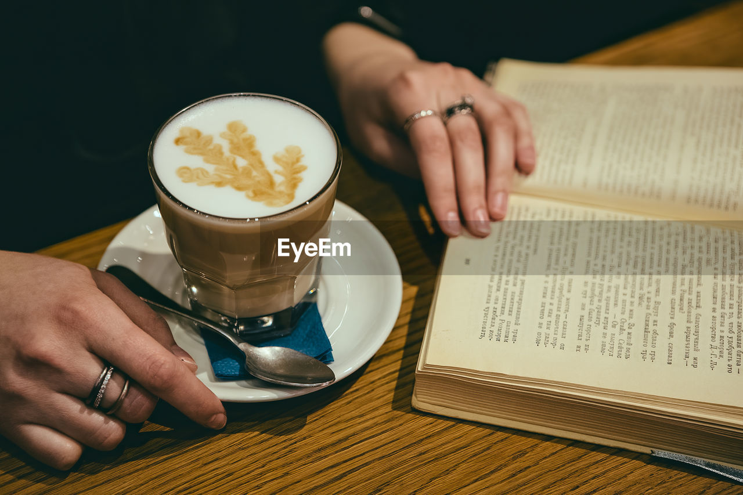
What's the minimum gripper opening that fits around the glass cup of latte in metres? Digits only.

0.076

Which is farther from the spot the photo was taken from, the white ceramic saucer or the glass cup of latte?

white ceramic saucer

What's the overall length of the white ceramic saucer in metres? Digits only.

0.153

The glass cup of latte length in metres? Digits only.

0.110

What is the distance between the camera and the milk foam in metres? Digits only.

0.332

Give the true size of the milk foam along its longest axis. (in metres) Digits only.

0.081

